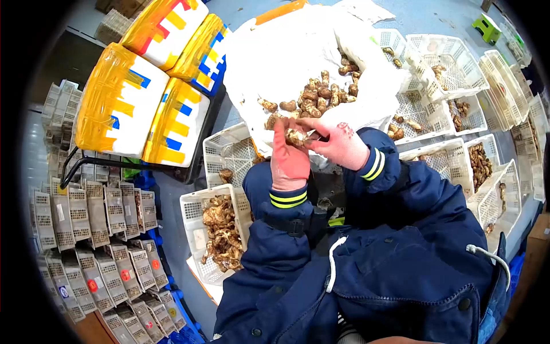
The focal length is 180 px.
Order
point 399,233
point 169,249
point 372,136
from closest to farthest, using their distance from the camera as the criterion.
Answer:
point 399,233 < point 372,136 < point 169,249

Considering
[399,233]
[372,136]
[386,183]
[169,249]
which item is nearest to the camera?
[399,233]

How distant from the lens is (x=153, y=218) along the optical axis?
1.003 m

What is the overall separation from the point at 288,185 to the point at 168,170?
927 millimetres

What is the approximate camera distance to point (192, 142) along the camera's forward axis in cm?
88.0

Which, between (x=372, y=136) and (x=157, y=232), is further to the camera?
(x=157, y=232)

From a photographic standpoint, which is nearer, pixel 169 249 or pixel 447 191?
pixel 447 191

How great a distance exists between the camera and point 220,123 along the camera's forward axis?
1.102m

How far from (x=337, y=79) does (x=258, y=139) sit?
34.4 cm

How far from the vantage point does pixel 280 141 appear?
1.008ft

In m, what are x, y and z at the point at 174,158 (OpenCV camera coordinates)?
(-0.596, -0.071, 0.786)

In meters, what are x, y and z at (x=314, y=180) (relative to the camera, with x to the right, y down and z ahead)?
(0.135, 0.043, 0.888)

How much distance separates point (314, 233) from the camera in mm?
355

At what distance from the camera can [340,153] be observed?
294 mm

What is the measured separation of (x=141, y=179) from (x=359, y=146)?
1699 mm

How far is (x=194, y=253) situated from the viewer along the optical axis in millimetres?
725

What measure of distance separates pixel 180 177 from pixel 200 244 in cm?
40.2

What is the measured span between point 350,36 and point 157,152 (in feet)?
3.075

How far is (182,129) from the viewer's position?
2.599 feet

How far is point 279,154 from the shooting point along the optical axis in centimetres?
30.6

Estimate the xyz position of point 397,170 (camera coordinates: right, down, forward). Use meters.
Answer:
(0.193, -0.003, 0.269)

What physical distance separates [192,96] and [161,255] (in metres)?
1.359
